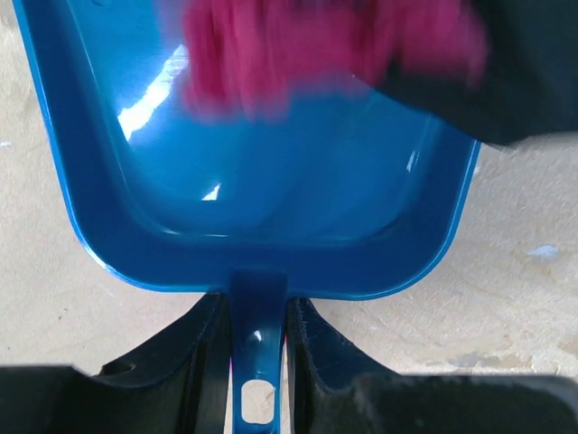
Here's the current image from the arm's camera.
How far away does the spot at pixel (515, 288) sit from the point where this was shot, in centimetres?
14.5 cm.
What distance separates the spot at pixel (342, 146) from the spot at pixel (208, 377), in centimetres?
8.5 cm.
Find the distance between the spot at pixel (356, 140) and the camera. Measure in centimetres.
12.8 cm.
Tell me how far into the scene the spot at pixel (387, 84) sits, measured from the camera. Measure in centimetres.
10.5 cm.
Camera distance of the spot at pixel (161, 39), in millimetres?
118 mm.
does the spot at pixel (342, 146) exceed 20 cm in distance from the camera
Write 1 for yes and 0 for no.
0
